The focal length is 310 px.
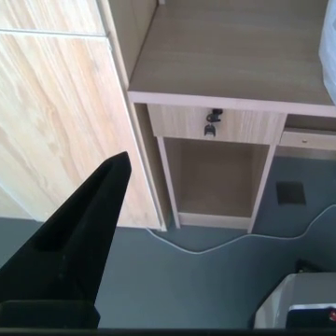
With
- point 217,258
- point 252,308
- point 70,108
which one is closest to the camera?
point 70,108

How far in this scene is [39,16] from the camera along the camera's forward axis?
51.6 centimetres

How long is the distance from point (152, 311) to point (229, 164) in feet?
1.923

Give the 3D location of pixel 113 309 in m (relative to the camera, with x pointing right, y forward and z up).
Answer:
(-0.180, 1.044, -0.475)

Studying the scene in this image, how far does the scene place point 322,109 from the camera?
55.7 centimetres

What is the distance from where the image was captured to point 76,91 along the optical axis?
2.073ft

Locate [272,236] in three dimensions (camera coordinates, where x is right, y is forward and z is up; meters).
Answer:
(0.396, 1.100, -0.262)

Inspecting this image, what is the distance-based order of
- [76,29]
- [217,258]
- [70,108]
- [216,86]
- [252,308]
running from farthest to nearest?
[217,258] → [252,308] → [70,108] → [216,86] → [76,29]

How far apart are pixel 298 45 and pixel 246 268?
29.77 inches

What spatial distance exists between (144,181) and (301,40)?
21.12 inches

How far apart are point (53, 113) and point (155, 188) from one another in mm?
344

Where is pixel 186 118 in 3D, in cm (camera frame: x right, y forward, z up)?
(4.0, 65.4, 10.6)

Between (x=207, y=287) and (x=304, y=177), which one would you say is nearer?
(x=207, y=287)

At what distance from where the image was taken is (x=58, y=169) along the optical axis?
2.850ft

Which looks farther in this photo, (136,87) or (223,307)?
(223,307)

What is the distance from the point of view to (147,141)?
77.6cm

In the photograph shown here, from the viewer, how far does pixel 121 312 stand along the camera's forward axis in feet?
3.397

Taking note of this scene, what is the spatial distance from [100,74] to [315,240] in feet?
3.098

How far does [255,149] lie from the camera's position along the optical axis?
103.6 cm

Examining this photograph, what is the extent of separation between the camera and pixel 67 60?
57.4 centimetres

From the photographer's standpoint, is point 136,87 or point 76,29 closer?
point 76,29

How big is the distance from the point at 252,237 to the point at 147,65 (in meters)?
0.752

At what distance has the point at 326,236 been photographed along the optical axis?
1068mm
